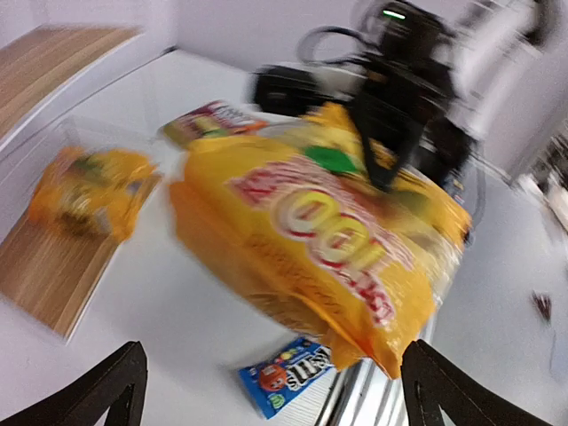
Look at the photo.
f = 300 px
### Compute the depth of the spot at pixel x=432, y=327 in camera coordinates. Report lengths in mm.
363 millimetres

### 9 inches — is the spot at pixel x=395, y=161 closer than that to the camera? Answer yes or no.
Yes

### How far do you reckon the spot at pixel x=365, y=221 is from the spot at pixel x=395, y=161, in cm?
6.8 centimetres

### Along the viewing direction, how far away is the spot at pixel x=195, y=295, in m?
0.367 metres

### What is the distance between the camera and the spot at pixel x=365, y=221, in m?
0.126 metres

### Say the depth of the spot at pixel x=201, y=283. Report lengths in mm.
379 millimetres

